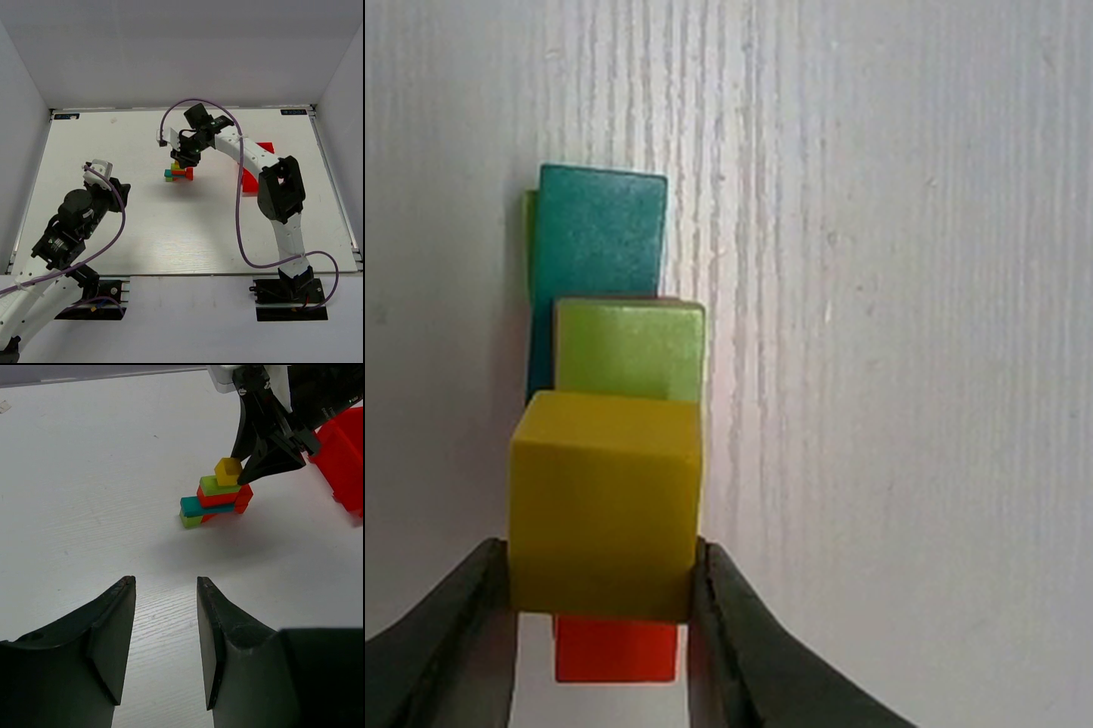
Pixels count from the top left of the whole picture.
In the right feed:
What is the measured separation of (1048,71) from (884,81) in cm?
4.1

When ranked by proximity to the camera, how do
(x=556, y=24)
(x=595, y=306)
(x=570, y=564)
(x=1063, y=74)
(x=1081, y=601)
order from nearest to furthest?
(x=570, y=564) → (x=595, y=306) → (x=556, y=24) → (x=1063, y=74) → (x=1081, y=601)

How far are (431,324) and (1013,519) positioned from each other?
0.512 ft

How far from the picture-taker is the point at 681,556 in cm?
13.0

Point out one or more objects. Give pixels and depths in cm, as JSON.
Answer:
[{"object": "lime green block", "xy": [629, 349], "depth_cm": 15.9}, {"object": "yellow cube", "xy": [603, 497], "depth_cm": 12.7}]

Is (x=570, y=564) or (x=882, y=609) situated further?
(x=882, y=609)

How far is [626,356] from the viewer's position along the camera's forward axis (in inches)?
6.27

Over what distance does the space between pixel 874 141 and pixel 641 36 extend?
59 millimetres

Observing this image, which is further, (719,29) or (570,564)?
(719,29)

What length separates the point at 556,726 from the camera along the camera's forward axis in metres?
0.244

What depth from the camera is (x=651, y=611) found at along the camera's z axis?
0.132m

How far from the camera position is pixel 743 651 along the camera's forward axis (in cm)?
9.8

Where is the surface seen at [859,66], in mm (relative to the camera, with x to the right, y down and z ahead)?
(30, -68, 236)

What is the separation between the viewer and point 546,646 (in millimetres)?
241

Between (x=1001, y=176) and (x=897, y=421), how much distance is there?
0.064 metres

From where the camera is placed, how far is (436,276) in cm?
22.4

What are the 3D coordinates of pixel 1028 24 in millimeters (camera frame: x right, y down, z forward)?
(70, -79, 243)

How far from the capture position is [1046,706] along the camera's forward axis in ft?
0.886
